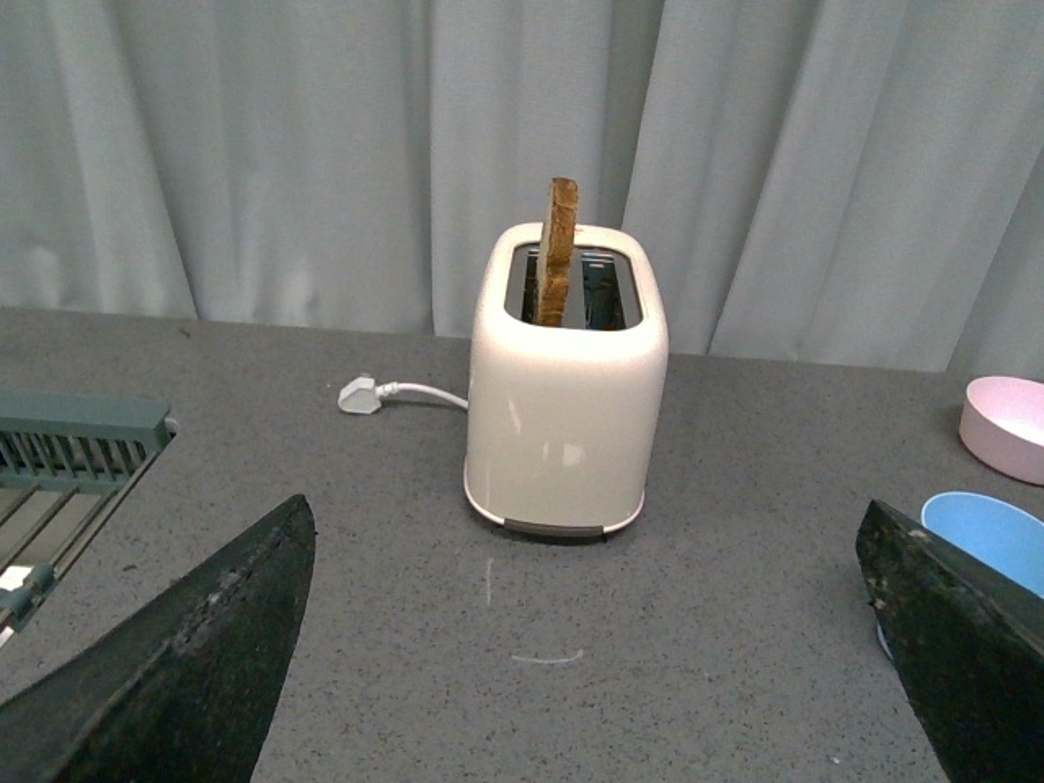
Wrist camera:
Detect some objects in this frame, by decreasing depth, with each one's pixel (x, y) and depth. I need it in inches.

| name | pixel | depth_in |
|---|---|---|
| pink bowl | [1002, 421] | 24.7 |
| white power plug | [362, 395] | 23.4 |
| green dish rack | [67, 462] | 23.1 |
| white toaster | [563, 421] | 16.2 |
| blue bowl | [1008, 539] | 15.8 |
| bread slice | [557, 245] | 15.4 |

